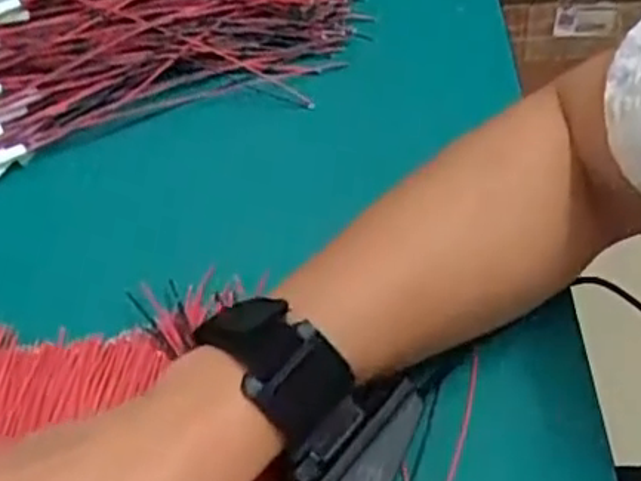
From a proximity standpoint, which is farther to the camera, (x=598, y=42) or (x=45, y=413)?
(x=598, y=42)

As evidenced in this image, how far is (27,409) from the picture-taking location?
1.240ft

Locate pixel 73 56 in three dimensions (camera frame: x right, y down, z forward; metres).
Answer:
(-0.138, -0.103, 0.482)

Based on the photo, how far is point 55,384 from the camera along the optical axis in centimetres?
38.4

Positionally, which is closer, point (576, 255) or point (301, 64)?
point (576, 255)

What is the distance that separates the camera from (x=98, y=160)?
512 millimetres

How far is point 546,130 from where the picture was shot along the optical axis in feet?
1.190

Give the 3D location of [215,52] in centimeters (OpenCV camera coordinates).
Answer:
(-6.0, -10.8, 49.5)

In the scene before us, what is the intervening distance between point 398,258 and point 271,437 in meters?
0.087

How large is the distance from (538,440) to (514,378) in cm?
2.8

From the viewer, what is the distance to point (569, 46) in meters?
1.181

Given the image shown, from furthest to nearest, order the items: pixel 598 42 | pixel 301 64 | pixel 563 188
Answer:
pixel 598 42 > pixel 301 64 > pixel 563 188

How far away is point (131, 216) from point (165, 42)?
0.117 m

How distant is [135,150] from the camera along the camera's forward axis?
512 millimetres

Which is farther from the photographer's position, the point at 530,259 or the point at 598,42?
the point at 598,42

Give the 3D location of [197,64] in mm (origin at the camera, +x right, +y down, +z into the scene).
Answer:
(-70, -101, 495)

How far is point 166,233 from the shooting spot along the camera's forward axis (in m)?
0.557

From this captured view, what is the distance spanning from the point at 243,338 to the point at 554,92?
17.1 centimetres

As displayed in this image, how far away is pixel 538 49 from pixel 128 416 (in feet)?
3.247

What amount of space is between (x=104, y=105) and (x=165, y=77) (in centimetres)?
3.8

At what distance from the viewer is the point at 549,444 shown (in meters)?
0.375

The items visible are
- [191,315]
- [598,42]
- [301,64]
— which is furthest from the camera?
[598,42]

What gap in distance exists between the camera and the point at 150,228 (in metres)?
0.553
